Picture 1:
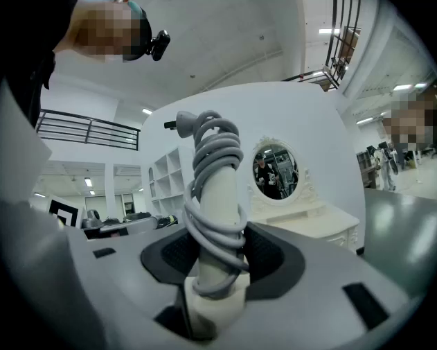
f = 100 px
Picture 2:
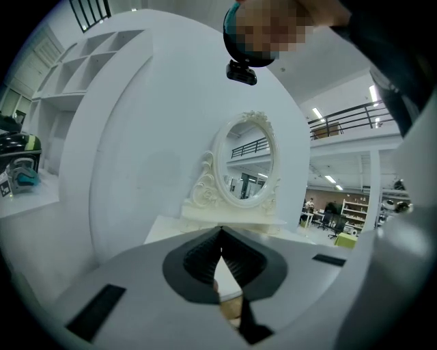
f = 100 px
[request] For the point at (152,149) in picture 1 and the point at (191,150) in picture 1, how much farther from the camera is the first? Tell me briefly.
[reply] Around 0.75 meters, I think.
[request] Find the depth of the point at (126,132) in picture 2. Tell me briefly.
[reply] About 0.46 meters.
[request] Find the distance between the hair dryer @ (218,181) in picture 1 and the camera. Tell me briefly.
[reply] Depth: 0.10 meters.
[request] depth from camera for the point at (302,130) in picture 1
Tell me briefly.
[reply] Depth: 0.81 meters.
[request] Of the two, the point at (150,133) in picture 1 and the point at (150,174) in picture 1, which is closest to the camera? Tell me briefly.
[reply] The point at (150,174) in picture 1.
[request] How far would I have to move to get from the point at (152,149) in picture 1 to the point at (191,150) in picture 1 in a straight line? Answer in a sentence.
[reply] It's about 1.43 meters.
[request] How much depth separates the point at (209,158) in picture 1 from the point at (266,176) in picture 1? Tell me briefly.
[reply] Looks like 0.92 meters.
